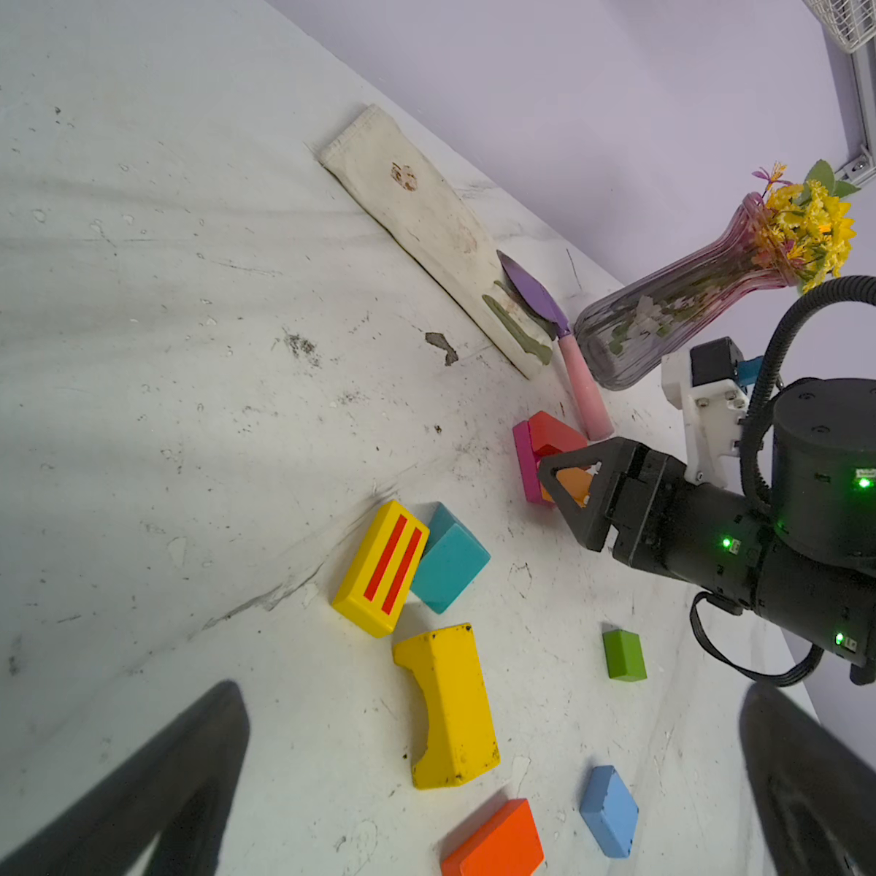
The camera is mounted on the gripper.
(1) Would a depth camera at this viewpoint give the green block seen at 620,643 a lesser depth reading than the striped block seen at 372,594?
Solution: no
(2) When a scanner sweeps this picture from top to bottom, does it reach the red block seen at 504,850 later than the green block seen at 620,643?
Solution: yes
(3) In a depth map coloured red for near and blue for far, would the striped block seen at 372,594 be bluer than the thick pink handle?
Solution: no
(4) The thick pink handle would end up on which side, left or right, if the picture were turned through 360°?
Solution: right
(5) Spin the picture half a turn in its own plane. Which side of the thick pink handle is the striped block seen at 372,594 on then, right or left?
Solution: right
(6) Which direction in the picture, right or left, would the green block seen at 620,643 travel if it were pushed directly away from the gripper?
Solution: right
